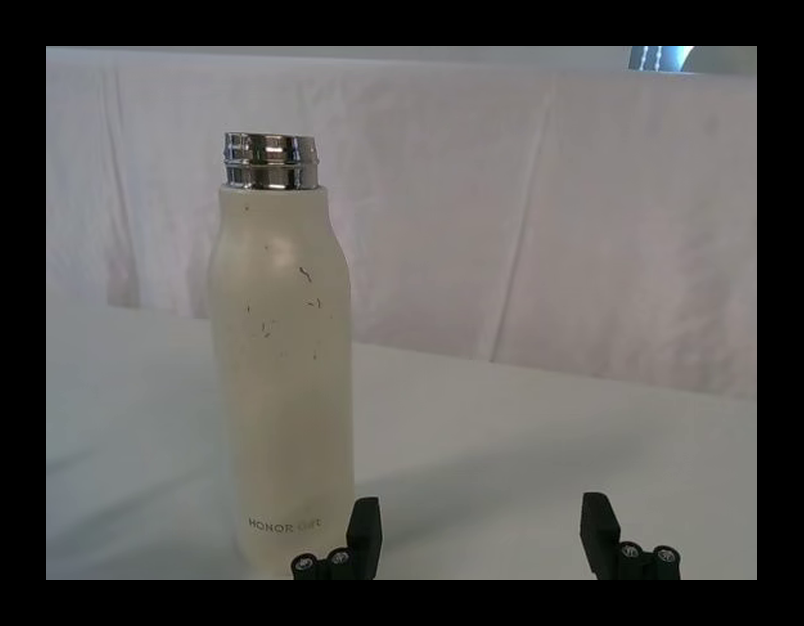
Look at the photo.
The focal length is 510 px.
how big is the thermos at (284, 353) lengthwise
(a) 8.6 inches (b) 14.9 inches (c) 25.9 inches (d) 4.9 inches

a

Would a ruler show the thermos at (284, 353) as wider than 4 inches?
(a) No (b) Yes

a

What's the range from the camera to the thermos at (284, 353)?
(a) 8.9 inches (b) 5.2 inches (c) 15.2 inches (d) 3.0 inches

a

